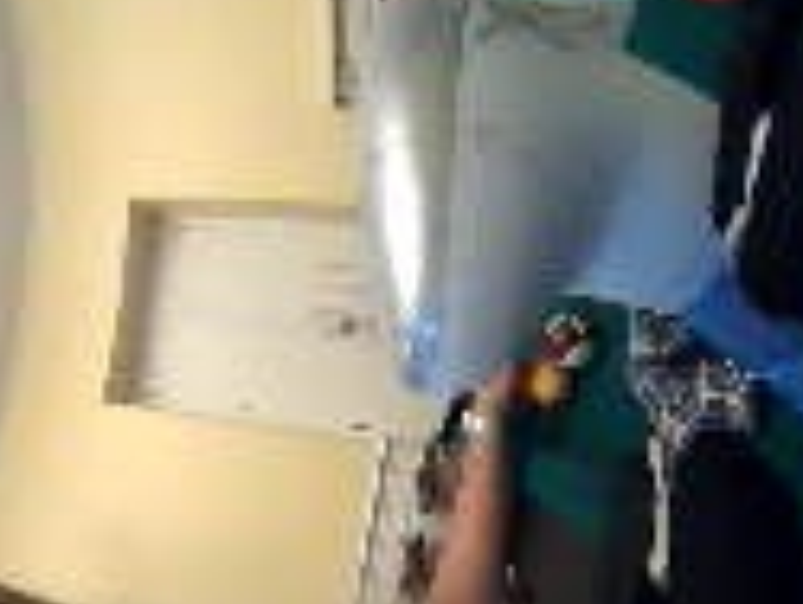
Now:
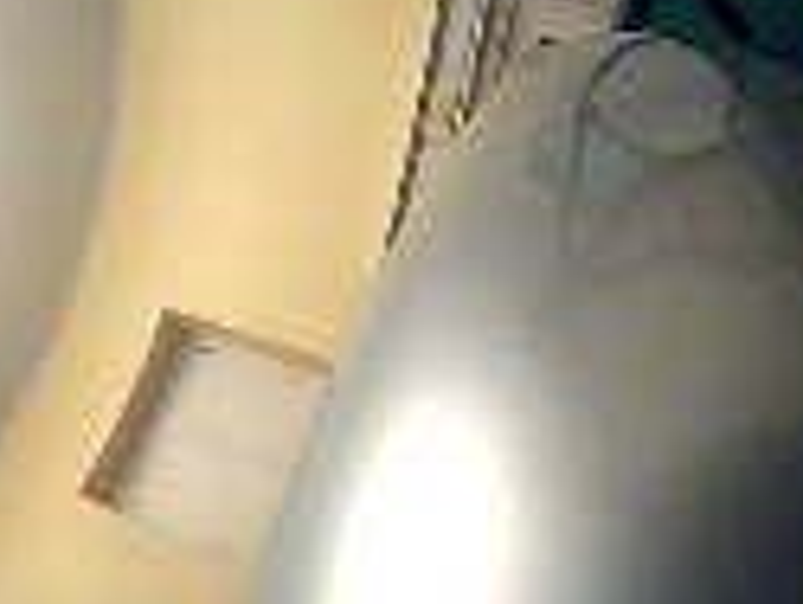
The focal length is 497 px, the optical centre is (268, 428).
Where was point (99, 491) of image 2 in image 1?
[118, 393]
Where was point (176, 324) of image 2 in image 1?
[145, 212]
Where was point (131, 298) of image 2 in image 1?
[94, 202]
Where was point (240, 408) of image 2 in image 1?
[229, 275]
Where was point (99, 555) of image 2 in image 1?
[135, 448]
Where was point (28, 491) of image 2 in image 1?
[51, 414]
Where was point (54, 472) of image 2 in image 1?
[70, 387]
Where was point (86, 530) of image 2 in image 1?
[116, 429]
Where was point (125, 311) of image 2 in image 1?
[92, 216]
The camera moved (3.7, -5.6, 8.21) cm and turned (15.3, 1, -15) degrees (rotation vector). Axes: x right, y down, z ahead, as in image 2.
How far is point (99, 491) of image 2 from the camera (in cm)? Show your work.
Same point in image 1: (118, 393)
Lens distortion: small
Without the rotation = (118, 393) rotated by (-15.3, -1, 15) degrees = (104, 486)
Disparity in x = 104 - 99 = 5 px, too small to triangulate
Depth: about 340.1 cm
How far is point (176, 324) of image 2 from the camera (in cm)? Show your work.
Same point in image 1: (145, 212)
Lens distortion: too large to triangulate
Depth: about 364.3 cm
